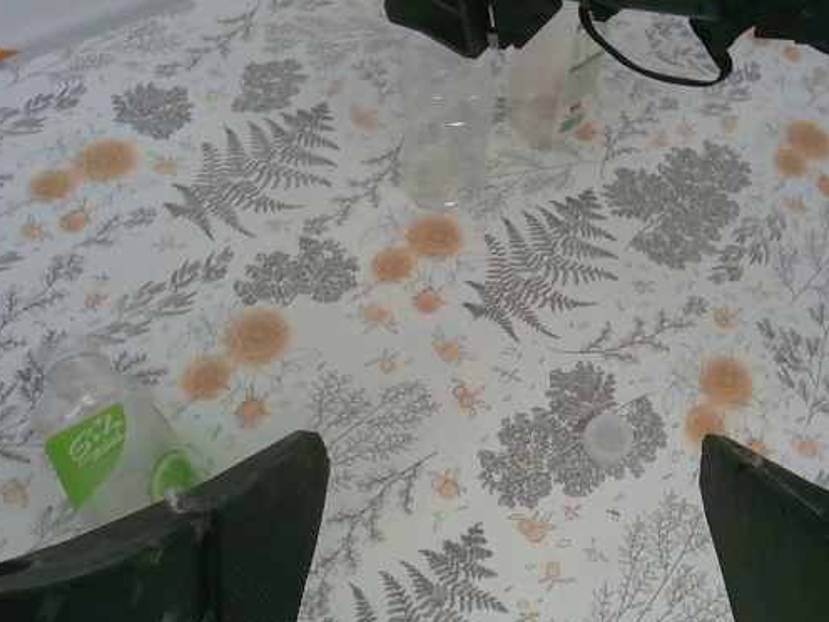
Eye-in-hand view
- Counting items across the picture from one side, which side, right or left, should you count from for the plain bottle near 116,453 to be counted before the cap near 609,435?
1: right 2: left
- 2: left
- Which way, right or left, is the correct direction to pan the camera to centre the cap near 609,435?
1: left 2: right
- 2: right
